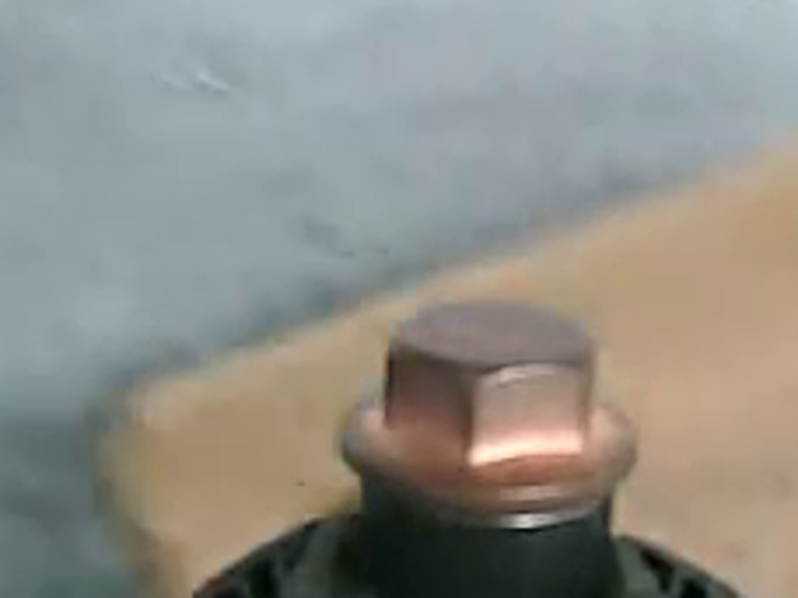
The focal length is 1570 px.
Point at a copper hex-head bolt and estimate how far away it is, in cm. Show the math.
Pixel: (484, 421)
Opposite edges: (385, 372), (631, 453)
Size in pixels = √((631 - 385)² + (453 - 372)²) = 259 px
Real size ≈ 1.8 cm
Depth = focal length · real size / size in pixels = 1570 · 1.8 / 259 = 10.9 cm
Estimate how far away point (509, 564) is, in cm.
10.3
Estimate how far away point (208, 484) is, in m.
0.23
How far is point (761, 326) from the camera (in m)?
0.31
